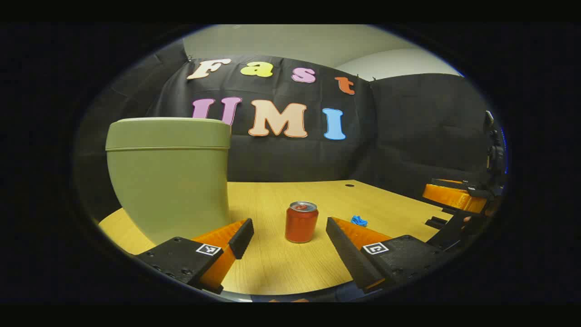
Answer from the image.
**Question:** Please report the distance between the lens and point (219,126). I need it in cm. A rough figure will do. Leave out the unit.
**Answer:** 19

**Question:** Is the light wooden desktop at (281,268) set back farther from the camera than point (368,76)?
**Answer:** No.

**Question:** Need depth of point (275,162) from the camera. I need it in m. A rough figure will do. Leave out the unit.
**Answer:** 0.83

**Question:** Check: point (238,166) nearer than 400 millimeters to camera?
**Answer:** No.

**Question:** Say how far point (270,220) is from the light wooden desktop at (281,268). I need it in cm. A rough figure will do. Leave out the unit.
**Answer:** 18

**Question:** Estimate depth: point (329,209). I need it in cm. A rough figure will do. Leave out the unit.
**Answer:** 46

